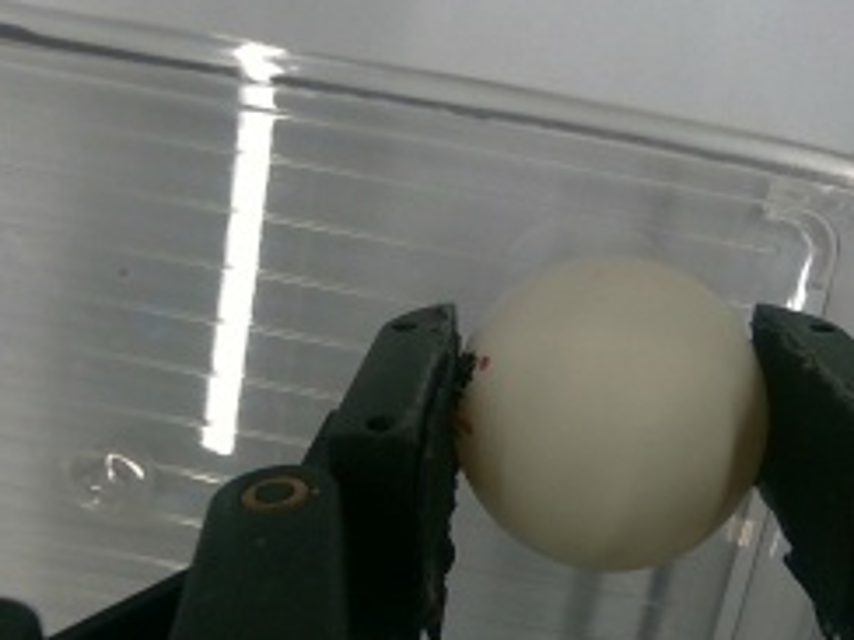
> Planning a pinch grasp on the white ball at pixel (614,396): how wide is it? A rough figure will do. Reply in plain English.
About 3 cm.
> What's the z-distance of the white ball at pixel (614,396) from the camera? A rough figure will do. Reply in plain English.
Approximately 8 cm.
